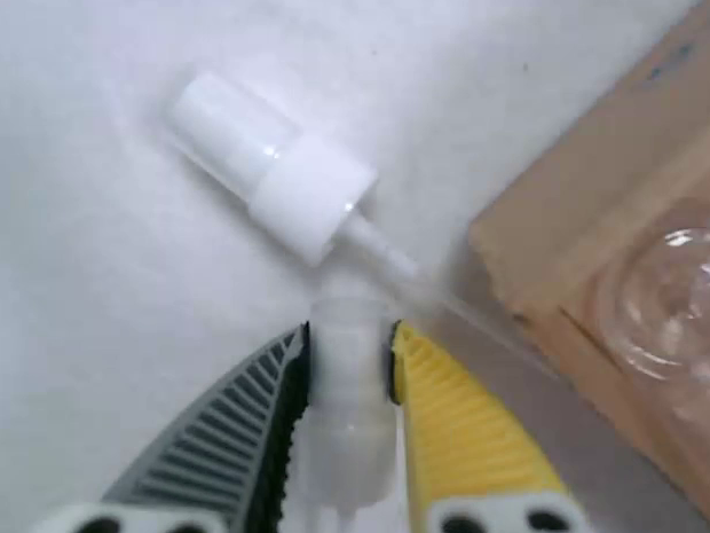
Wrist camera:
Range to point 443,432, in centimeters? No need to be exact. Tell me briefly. The z-distance from the camera to point 443,432 is 10 centimeters.
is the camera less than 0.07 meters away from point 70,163 No.
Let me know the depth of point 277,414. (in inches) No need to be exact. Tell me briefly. The distance from the camera to point 277,414 is 4 inches.
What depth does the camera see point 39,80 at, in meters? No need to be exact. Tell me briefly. The depth of point 39,80 is 0.15 meters.
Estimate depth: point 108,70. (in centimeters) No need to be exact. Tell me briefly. The estimated depth of point 108,70 from the camera is 14 centimeters.
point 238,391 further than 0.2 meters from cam No.
